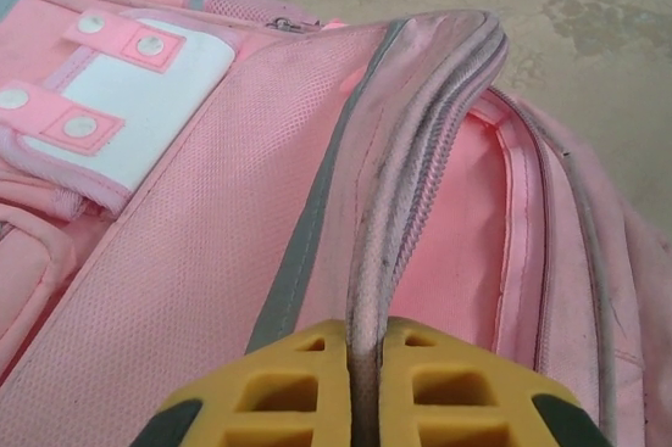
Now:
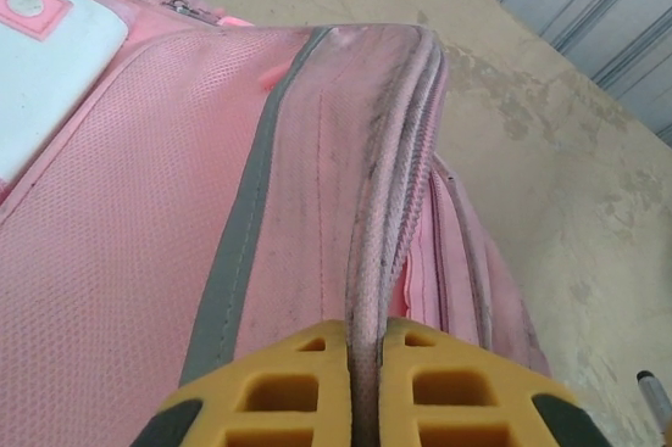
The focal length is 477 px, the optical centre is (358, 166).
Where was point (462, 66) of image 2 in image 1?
[609, 20]
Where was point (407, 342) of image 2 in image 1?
on the gripper
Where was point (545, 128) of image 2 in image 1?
out of view
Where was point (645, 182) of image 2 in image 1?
out of view
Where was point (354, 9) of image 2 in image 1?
out of view
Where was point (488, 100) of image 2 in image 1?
[651, 50]
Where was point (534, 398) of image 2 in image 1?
on the gripper
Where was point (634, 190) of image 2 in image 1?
out of view
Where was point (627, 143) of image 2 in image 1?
out of view
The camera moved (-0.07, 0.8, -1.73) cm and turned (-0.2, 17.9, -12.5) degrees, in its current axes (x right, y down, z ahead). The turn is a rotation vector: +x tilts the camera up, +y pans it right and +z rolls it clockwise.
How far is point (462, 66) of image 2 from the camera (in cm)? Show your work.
In image 1: (609, 20)
Lens distortion: small
With the camera's turn undone = (609, 20) rotated by (0.2, -17.9, 12.5) degrees = (464, 71)
Shift in y = 71 - 66 = 5 px, too small to triangulate
Depth by eye ≈ 48.6 cm
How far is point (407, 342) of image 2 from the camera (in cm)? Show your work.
In image 1: it moves with the camera, so can't triangulate
Depth by eye ≈ 8.2 cm
